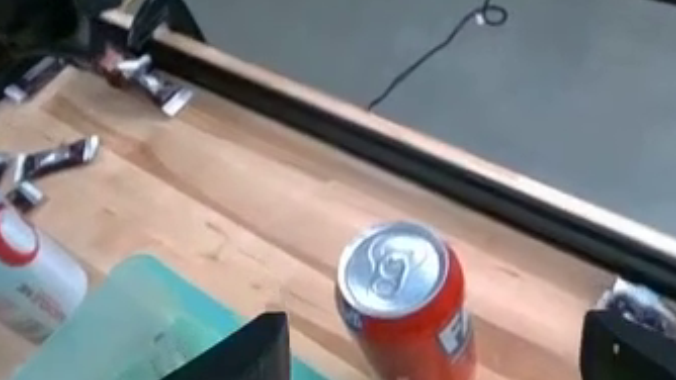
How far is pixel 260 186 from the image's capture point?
53.5cm

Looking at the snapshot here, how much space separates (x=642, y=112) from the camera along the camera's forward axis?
152.7 cm

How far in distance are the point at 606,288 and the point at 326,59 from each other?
157.6 cm

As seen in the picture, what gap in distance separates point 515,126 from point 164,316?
1.287 metres

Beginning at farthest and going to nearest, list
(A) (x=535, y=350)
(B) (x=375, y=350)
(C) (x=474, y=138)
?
(C) (x=474, y=138) > (A) (x=535, y=350) > (B) (x=375, y=350)

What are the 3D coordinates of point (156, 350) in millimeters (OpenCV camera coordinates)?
(-124, 111, 455)

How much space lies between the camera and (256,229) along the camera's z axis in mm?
511

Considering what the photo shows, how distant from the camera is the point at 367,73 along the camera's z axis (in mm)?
1835

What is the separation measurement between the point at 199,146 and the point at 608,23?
1.484 m

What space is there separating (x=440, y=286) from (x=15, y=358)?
0.351m

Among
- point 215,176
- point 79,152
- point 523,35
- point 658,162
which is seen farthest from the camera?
point 523,35

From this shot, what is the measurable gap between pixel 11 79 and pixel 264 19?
4.797 ft

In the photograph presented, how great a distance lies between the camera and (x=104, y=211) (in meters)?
0.562

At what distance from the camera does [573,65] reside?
1667 mm

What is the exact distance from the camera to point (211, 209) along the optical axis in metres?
0.533

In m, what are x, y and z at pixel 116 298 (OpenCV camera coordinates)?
(-0.146, 0.072, 0.441)

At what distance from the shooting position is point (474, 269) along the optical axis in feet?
1.449

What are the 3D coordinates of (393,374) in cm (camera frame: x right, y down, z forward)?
(3.0, 10.0, 34.7)

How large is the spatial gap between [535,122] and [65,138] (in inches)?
47.94

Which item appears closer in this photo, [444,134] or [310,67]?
[444,134]

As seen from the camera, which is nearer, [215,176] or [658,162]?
[215,176]

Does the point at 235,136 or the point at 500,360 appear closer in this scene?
the point at 500,360

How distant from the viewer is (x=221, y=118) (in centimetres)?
59.4
